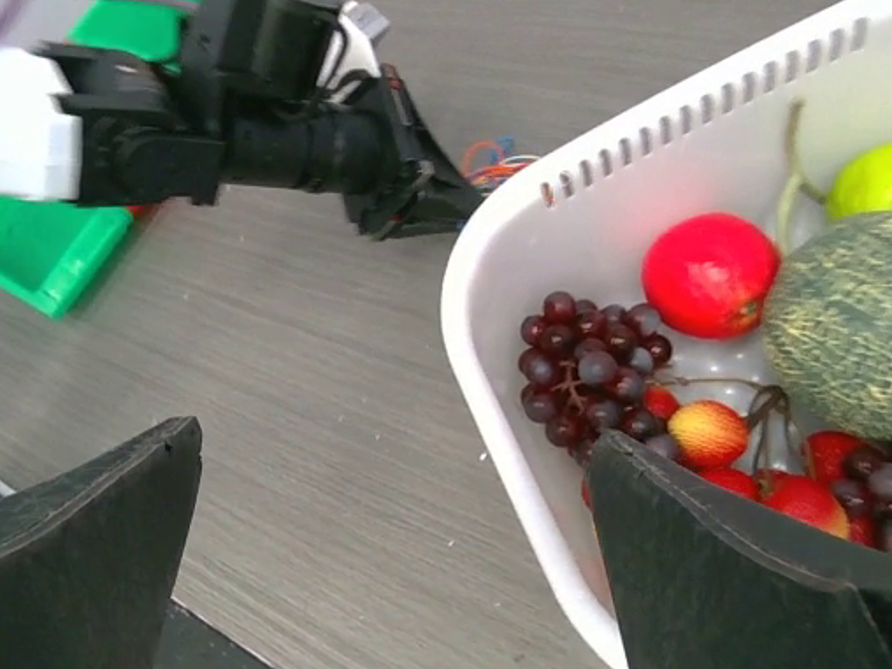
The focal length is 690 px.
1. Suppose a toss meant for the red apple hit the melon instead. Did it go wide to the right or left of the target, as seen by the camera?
right
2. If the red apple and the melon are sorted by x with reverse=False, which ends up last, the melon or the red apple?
the melon
